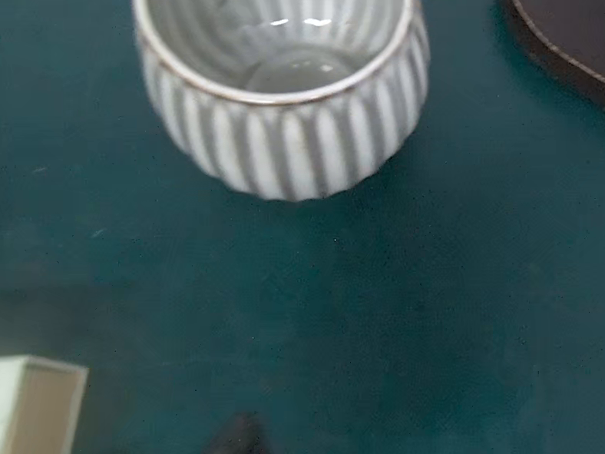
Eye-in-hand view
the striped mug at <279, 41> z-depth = 9.1 inches
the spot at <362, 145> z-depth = 6.7 inches
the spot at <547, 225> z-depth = 8.7 inches
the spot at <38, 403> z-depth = 7.7 inches
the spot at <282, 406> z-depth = 8.2 inches
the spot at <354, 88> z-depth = 6.1 inches
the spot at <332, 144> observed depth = 6.5 inches
